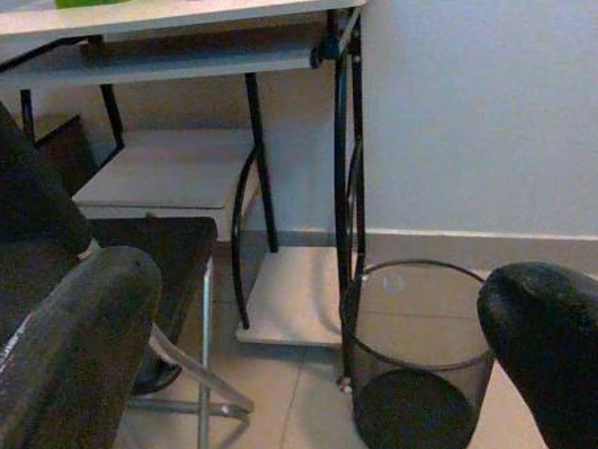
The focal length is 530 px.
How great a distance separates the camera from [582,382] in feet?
0.250

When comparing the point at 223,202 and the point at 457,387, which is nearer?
the point at 457,387

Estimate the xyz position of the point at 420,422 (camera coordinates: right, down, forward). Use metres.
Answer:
(0.187, 0.305, 0.829)

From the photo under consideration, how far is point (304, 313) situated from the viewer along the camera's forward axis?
1125mm

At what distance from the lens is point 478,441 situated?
2.939 ft

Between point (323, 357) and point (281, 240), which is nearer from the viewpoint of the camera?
point (323, 357)

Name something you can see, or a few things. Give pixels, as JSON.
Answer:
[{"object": "bin", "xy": [415, 376]}]

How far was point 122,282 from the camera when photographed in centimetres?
8.6

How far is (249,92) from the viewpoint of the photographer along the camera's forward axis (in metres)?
1.115

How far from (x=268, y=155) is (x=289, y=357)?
460mm

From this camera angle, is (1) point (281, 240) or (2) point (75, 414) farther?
(1) point (281, 240)

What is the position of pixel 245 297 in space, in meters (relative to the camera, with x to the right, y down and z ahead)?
(-0.119, 0.163, 1.185)

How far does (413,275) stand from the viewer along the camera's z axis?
0.960 metres

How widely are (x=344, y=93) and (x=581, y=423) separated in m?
0.736

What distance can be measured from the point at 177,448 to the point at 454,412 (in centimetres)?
47.9

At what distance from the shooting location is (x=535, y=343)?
0.088m

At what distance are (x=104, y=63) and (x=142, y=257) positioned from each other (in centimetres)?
81.7

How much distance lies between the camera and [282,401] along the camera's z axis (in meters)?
0.999
